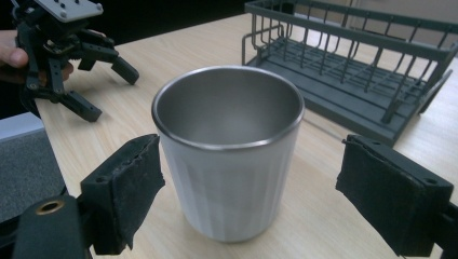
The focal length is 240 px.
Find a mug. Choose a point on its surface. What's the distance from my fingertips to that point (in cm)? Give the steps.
Where the fingertips would meet: pixel (247, 143), depth ≈ 11.2 cm
Mug: pixel (229, 146), depth ≈ 10.6 cm
Ahead = object depth − fingertip depth = 10.6 − 11.2 = -0.6 cm
Right of the fingertips ≈ -0.8 cm
Down from the fingertips ≈ 0.1 cm
Distance = √(ahead² + right² + down²) = √((-0.6)² + (-0.8)² + 0.1²) = 1.0 cm
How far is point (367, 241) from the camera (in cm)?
17.3
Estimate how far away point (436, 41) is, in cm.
132.3
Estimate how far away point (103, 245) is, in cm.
6.8
